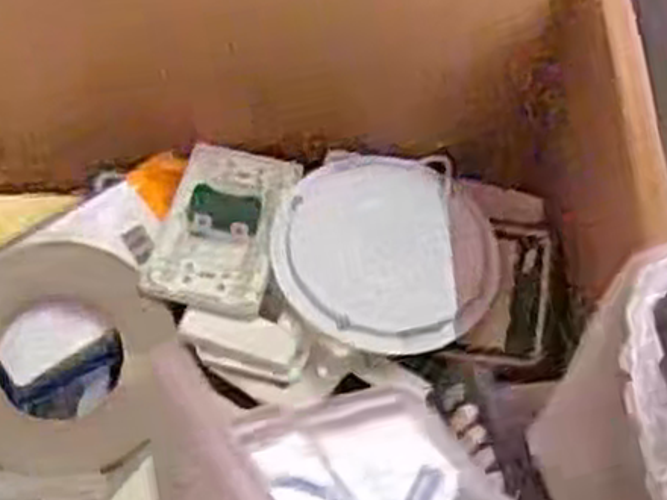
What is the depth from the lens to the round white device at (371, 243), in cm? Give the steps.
Opposite edges: (269, 254), (501, 254)
Actual size across the view ~ 14.0 cm
Size in pixels = 501 - 269 = 232 px
Focal length ~ 1150 px
Distance = focal length * actual size / size in pixels = 1150 * 14.0 / 232 = 69.4 cm
